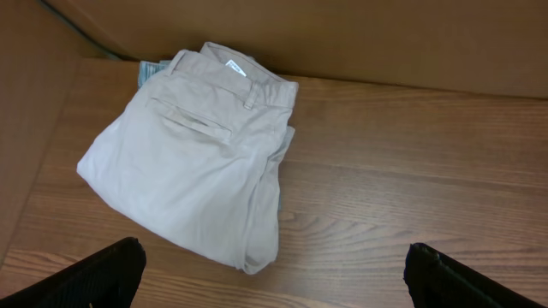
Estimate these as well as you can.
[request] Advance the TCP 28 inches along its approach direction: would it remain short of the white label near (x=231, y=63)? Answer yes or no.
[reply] no
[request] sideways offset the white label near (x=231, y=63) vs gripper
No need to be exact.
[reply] left by 3 inches
